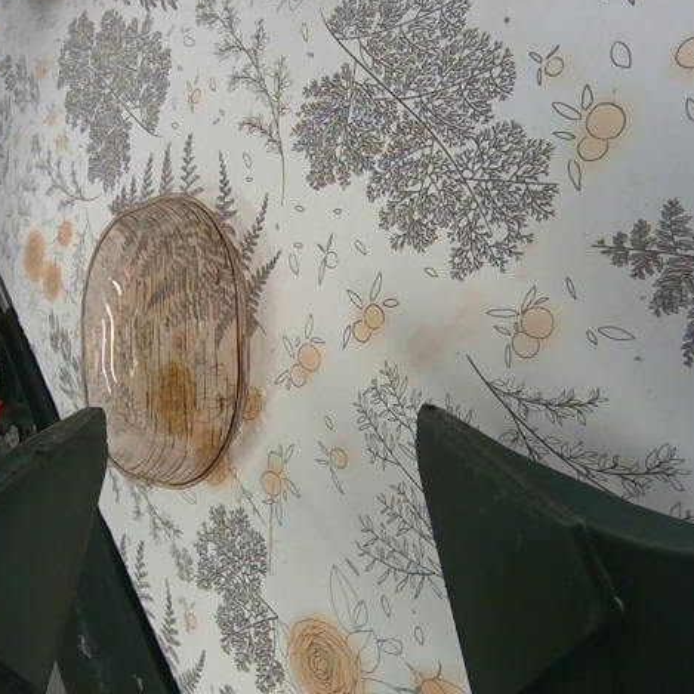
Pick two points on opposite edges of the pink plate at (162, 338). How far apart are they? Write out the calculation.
Actual size ≈ 15.5 cm
Edges: (164, 194), (164, 486)
Size in the image = 486 − 194 = 292 px
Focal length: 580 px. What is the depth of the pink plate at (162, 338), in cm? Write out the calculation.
Depth = focal length × actual size ÷ size in the image = 580 × 15.5 ÷ 292 = 30.8 cm
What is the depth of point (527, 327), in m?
0.18
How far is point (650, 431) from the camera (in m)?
0.16
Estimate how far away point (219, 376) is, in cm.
28.7
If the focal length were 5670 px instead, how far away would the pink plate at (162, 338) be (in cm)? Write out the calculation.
Depth = focal length × actual size ÷ size in the image = 5670 × 15.5 ÷ 292 = 301.0 cm
